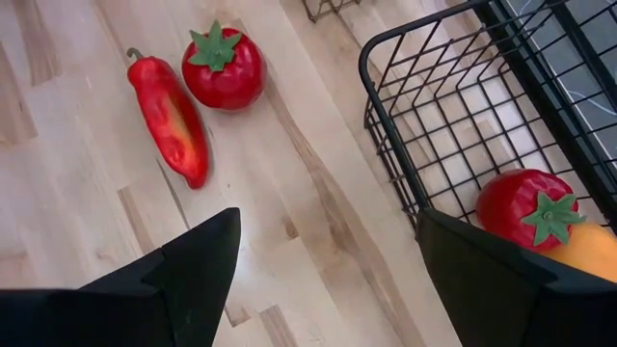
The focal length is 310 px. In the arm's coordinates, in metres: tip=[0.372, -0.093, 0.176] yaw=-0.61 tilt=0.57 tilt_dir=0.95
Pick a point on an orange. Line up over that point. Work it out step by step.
Orange: at (588, 246)
Spot straight below the gripper: (316, 232)
Offset right in the picture ~ 0.208 m
Offset up in the picture ~ -0.010 m
Picture right, in the arm's axes = (cos(yaw), sin(yaw)) = (cos(-0.61), sin(-0.61)) = (0.820, -0.573)
Picture up, in the arm's axes = (-sin(yaw), cos(yaw)) = (0.573, 0.820)
Move = offset right * picture right + offset up * picture up = 0.208 * (0.820, -0.573) + (-0.010) * (0.573, 0.820) = (0.165, -0.127) m
Goal = tip + move = (0.372, -0.093) + (0.165, -0.127) = (0.537, -0.220) m
Length of the move = sqrt(0.165**2 + (-0.127)**2) = 0.208 m
Already lined up (within 0.02 m)? 0.208 >= 0.02, so no
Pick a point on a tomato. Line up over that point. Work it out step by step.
Tomato: at (528, 210)
Spot straight below the gripper: (316, 232)
Offset right in the picture ~ 0.160 m
Offset up in the picture ~ 0.017 m
Picture right, in the arm's axes = (cos(yaw), sin(yaw)) = (cos(-0.61), sin(-0.61)) = (0.820, -0.573)
Picture up, in the arm's axes = (-sin(yaw), cos(yaw)) = (0.573, 0.820)
Move = offset right * picture right + offset up * picture up = 0.160 * (0.820, -0.573) + 0.017 * (0.573, 0.820) = (0.141, -0.078) m
Goal = tip + move = (0.372, -0.093) + (0.141, -0.078) = (0.513, -0.171) m
Length of the move = sqrt(0.141**2 + (-0.078)**2) = 0.161 m
Already lined up (within 0.02 m)? 0.161 >= 0.02, so no
